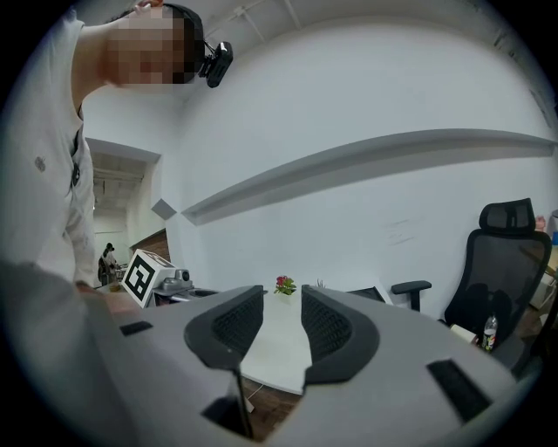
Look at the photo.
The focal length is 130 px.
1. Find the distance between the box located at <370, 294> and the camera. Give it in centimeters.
41.4
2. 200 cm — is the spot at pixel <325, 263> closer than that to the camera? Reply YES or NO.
YES
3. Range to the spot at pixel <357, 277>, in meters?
0.630
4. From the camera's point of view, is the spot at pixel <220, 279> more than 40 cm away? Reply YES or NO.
YES
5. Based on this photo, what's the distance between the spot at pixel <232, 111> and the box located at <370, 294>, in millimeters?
1348
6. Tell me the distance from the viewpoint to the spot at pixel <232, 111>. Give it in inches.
30.3
